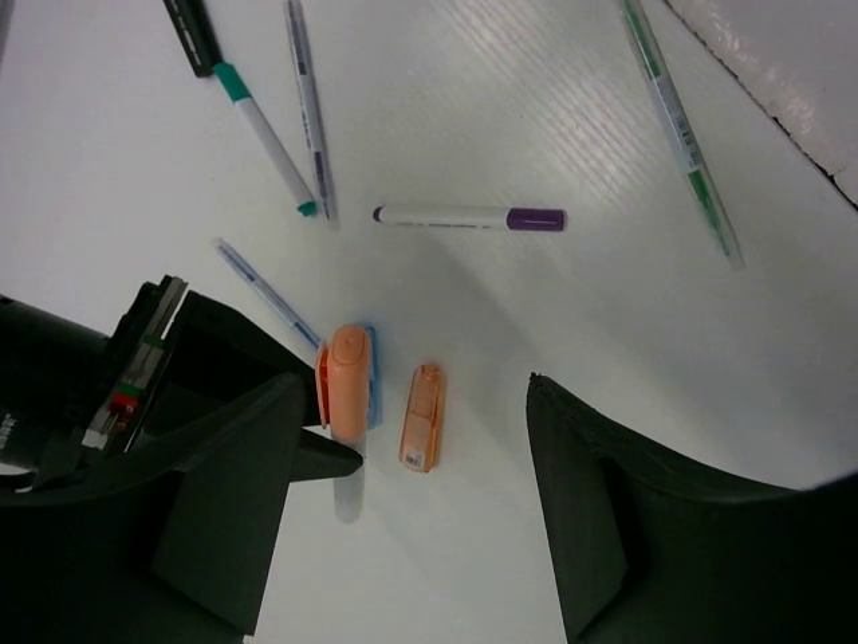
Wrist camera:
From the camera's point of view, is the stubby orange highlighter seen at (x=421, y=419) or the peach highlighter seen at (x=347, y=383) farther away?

The stubby orange highlighter.

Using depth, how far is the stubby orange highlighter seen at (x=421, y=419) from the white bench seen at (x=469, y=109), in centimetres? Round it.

Approx. 20 cm.

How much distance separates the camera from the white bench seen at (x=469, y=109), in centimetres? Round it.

Approx. 30 cm.

